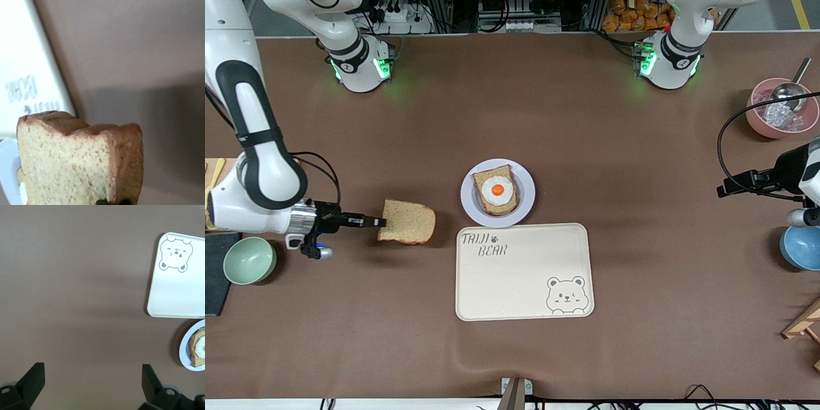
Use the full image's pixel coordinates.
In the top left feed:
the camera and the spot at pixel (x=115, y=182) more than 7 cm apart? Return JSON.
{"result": true}
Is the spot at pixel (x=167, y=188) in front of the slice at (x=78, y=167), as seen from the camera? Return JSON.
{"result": false}
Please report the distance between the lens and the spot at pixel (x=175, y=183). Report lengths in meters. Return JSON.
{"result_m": 0.289}
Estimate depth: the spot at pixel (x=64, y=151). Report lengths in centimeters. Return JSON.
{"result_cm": 17.6}
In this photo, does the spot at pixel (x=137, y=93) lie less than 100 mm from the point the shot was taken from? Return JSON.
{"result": false}
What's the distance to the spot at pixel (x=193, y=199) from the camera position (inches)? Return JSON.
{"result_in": 11.0}
